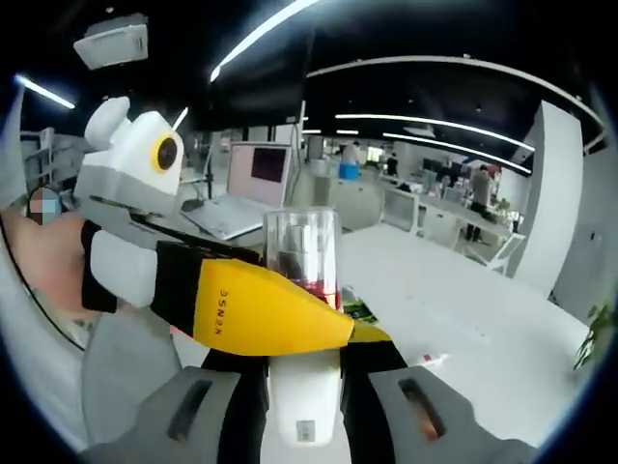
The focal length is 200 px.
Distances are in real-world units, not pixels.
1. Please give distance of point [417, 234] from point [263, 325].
around 2424 millimeters
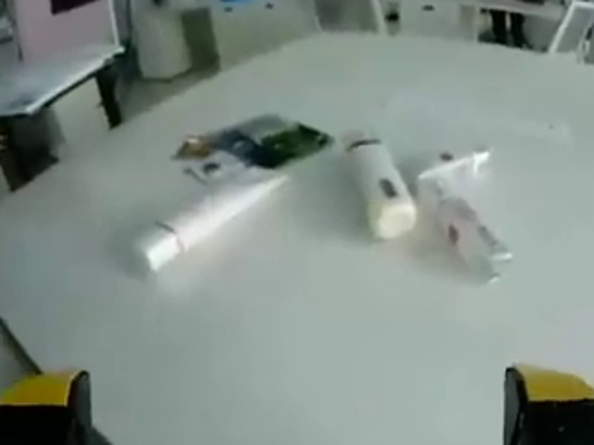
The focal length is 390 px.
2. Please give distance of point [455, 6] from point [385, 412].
around 2439 millimeters
